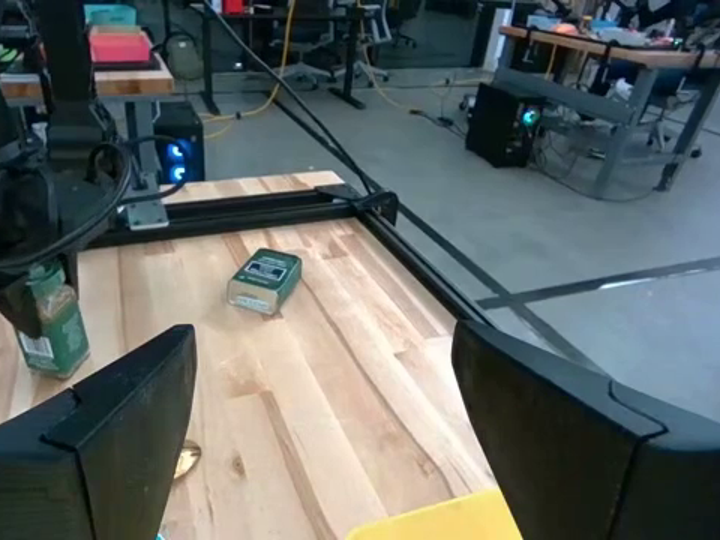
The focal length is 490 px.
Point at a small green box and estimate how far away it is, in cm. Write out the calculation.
Position in the image: (264, 282)
Opposite edges: (245, 265), (287, 297)
Span in pixels = sqrt((287 - 245)^2 + (297 - 265)^2) = 53 px
Real span ≈ 6.2 cm
Depth = focal length * real span / span in pixels = 490 * 6.2 / 53 = 57.3 cm
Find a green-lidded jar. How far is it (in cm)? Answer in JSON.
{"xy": [57, 351], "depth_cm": 42.1}
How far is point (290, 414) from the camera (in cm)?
42.1
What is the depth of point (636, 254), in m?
2.480
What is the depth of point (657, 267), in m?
2.389
